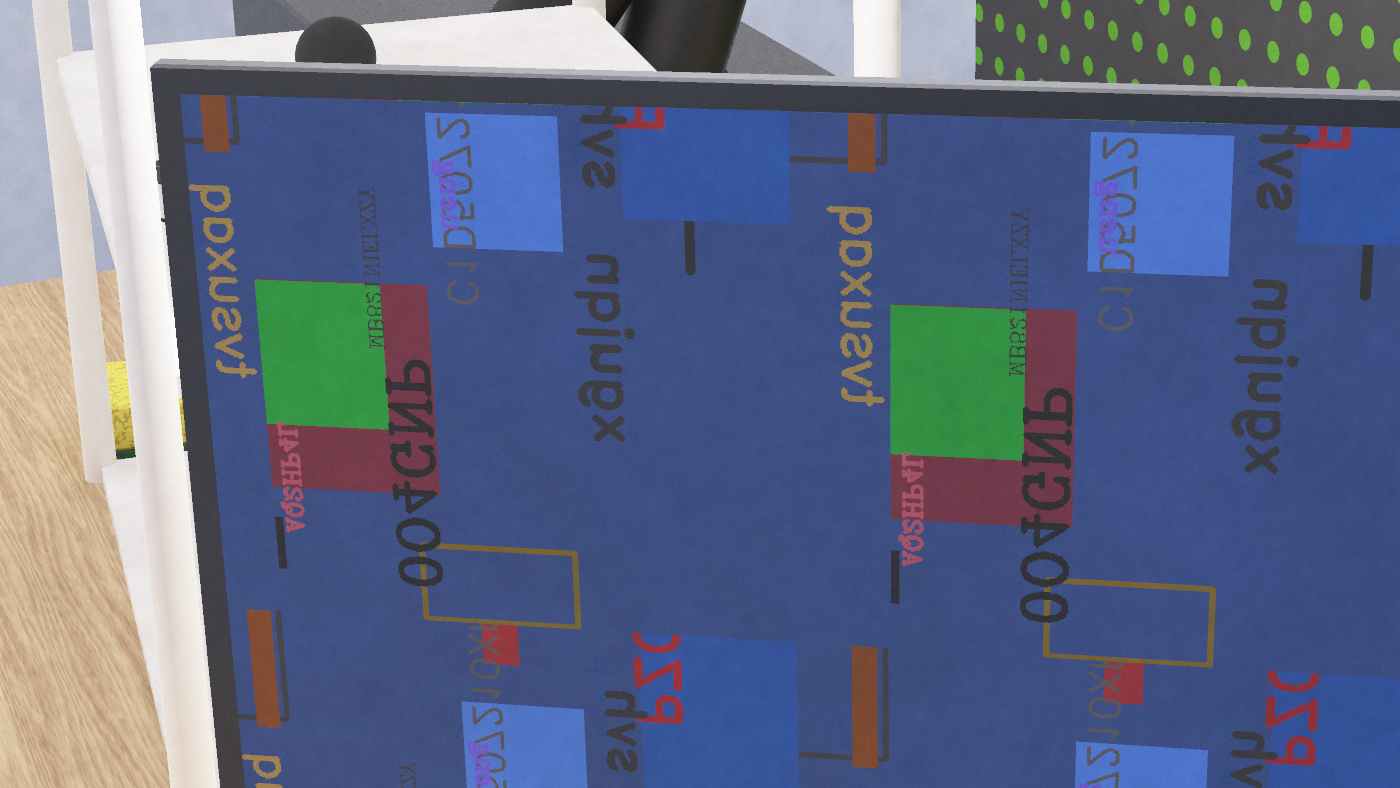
Prompt: How far from the camera would you say the spot at column 769, row 484 is? I need it in m. Roughly is fine. Answer in a sentence.
Response: The image puts the spot at column 769, row 484 at a depth of 0.9 m.

Prompt: In this photo, does the spot at column 100, row 31 lie less than 0.6 m from the point the shot was taken from?
Response: no

Prompt: Determine the additional camera distance of the spot at column 99, row 422 over the spot at column 664, row 681. I need it in m. Roughly is fine. Answer in a sentence.
Response: Taking the spot at column 664, row 681 as the reference, the spot at column 99, row 422 is farther away by 0.7 m.

Prompt: The spot at column 146, row 684: more than 2 m from the lens or not?
Response: no

Prompt: Please estimate how far the spot at column 99, row 422 lies from the spot at column 664, row 681. I need it in m. Roughly is fine. Answer in a sentence.
Response: A straight line from the spot at column 99, row 422 to the spot at column 664, row 681 would be 0.7 m long.

Prompt: Can you measure the spot at column 769, row 484 to the spot at column 285, row 13? I need it in m. Roughly is fine. Answer in a sentence.
Response: A straight line from the spot at column 769, row 484 to the spot at column 285, row 13 would be 2.1 m long.

Prompt: What's the distance to the spot at column 83, row 352 from the camera position? I need it in m. Roughly is fine. Answer in a sentence.
Response: The distance from the camera to the spot at column 83, row 352 comes out to 1.6 m.

